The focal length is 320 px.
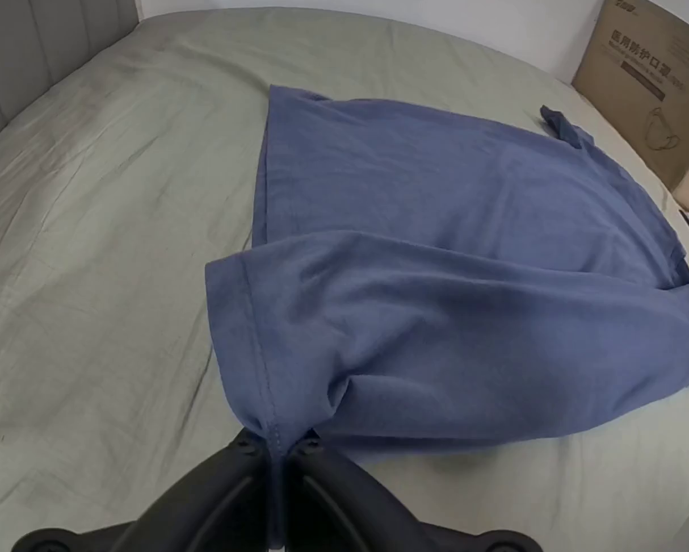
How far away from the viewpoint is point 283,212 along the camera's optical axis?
0.22 m

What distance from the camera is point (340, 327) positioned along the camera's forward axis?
6.68 inches

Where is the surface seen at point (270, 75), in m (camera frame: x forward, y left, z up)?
(0.366, 0.085, 0.266)

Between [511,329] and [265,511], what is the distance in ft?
0.59

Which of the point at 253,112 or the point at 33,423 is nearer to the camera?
the point at 33,423

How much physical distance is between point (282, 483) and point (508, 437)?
0.14 meters

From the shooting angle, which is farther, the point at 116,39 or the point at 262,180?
the point at 116,39

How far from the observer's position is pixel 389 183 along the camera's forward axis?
0.26 m

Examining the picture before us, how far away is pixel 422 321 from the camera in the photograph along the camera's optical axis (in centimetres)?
18.7

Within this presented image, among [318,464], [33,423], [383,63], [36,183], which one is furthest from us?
[383,63]

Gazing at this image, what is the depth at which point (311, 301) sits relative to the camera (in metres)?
0.18

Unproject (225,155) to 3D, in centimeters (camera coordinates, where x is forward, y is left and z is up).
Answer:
(25.2, 9.9, 10.6)

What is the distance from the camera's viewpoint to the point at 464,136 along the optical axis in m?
0.34

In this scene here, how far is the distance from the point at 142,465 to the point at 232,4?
107.2 cm

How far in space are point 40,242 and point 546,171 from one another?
1.710 feet

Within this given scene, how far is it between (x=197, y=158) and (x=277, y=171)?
0.07 meters

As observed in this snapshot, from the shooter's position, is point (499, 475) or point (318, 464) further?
point (499, 475)

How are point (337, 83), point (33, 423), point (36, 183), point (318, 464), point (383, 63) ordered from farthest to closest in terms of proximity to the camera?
1. point (383, 63)
2. point (337, 83)
3. point (36, 183)
4. point (33, 423)
5. point (318, 464)

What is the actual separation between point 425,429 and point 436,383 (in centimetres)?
2.6

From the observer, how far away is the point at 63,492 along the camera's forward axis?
9.3cm

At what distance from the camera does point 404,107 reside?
0.34 meters

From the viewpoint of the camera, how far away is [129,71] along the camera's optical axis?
35.5 cm

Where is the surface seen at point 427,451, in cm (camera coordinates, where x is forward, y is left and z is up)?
(15.2, -4.7, -9.0)
